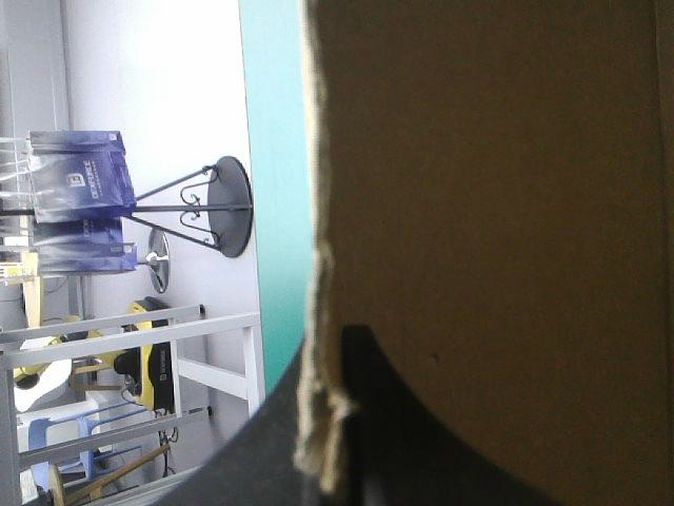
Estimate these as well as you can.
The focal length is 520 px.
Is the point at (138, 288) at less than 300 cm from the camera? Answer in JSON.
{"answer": false}
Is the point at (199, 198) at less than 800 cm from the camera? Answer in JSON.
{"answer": true}
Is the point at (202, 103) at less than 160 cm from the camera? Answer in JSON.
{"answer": false}
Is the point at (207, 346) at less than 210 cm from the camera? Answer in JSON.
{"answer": false}
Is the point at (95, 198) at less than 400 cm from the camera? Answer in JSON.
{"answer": true}
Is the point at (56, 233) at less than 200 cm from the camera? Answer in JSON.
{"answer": false}
